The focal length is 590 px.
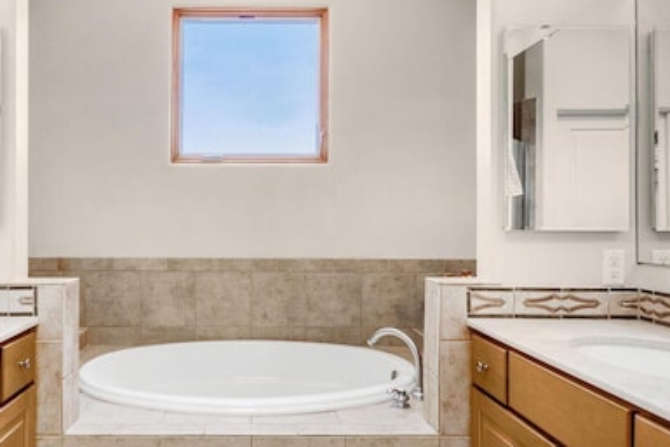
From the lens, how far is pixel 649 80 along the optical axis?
2078 millimetres

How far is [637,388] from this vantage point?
1223 mm

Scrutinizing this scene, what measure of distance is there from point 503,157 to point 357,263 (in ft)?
4.36

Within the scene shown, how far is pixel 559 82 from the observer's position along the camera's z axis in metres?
2.05

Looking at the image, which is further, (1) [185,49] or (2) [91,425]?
(1) [185,49]

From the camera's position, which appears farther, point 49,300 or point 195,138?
point 195,138

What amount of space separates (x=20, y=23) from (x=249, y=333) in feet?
6.21

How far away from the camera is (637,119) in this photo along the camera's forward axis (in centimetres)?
212

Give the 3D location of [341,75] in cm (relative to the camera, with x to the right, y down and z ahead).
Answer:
(3, -81, 322)

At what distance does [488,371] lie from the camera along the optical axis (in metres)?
1.88

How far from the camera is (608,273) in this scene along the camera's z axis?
2098 mm

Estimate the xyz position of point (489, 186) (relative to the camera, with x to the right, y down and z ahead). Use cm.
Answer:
(51, -12, 206)

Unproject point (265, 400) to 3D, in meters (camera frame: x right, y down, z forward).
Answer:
(-0.25, 0.61, 2.02)

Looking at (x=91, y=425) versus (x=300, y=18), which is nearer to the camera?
(x=91, y=425)

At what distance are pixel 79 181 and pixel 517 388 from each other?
240 centimetres

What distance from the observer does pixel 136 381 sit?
2819mm

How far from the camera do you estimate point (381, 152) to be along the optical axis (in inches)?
128

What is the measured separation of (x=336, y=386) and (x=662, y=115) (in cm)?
185

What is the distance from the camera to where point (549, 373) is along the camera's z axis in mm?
1517

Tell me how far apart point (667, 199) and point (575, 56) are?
54 cm

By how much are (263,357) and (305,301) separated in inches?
14.5
